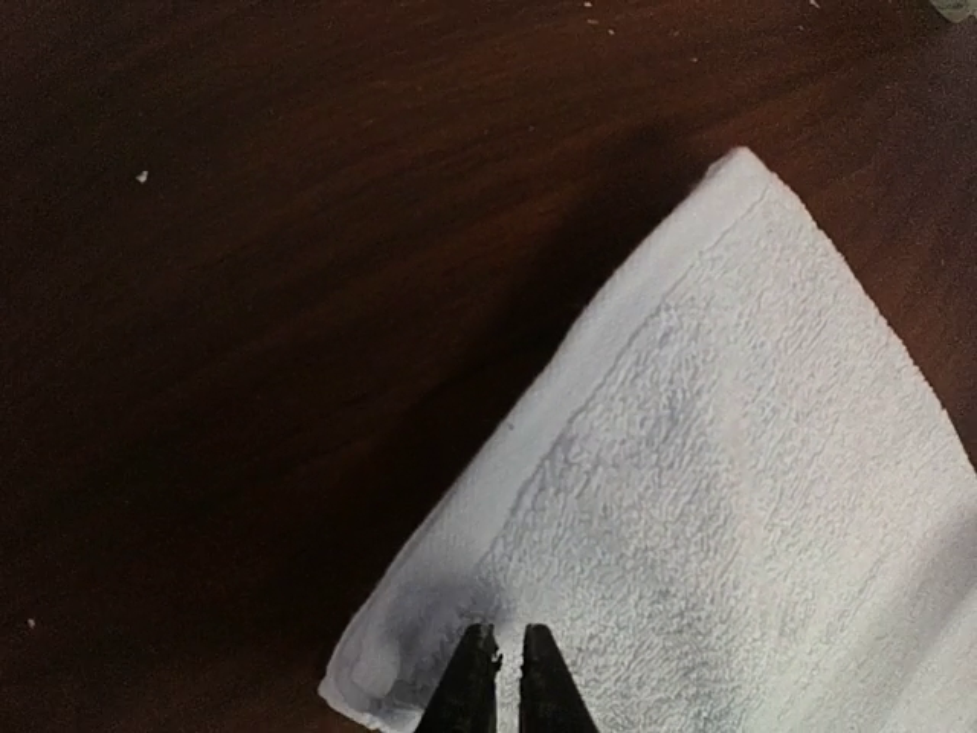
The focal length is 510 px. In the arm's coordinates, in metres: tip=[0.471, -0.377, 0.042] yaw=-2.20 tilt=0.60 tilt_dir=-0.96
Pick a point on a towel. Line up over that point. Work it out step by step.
Towel: at (724, 495)
Going straight down, the gripper lands at: (494, 628)
Gap right in the image ≈ 0.058 m
Gap up in the image ≈ 0.027 m
Image right, in the arm's axes = (cos(yaw), sin(yaw)) = (cos(-2.20), sin(-2.20)) = (-0.589, -0.808)
Image up, in the arm's axes = (-sin(yaw), cos(yaw)) = (0.808, -0.589)
Move = gap right · image right + gap up · image up = 0.058 · (-0.589, -0.808) + 0.027 · (0.808, -0.589) = (-0.012, -0.063) m
Target = tip + move = (0.471, -0.377) + (-0.012, -0.063) = (0.459, -0.440) m
Length of the move = √((-0.012)² + (-0.063)²) = 0.064 m
Lined up already (within 0.02 m)? 0.064 ≥ 0.02, so no
